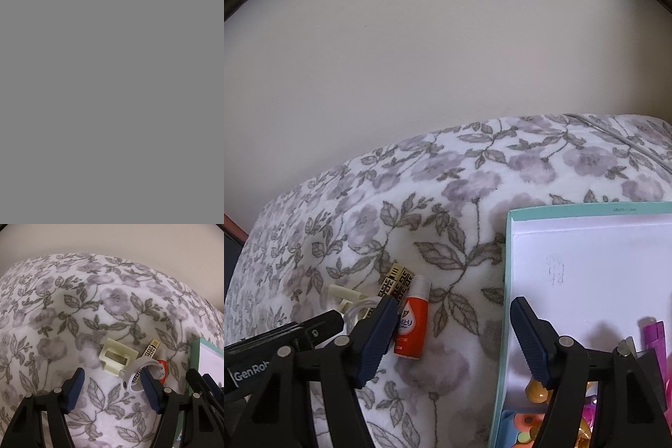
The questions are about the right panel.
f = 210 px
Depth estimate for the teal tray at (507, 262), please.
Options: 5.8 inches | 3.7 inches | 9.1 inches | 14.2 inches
5.8 inches

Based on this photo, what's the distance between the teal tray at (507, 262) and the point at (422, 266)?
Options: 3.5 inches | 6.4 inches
3.5 inches

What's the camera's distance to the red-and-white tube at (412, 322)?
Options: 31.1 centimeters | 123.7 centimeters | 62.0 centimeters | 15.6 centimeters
15.6 centimeters

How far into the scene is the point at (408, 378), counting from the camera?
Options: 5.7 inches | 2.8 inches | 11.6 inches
5.7 inches

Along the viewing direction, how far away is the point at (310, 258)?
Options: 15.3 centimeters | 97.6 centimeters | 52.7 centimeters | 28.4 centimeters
28.4 centimeters

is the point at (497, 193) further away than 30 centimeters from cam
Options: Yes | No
No

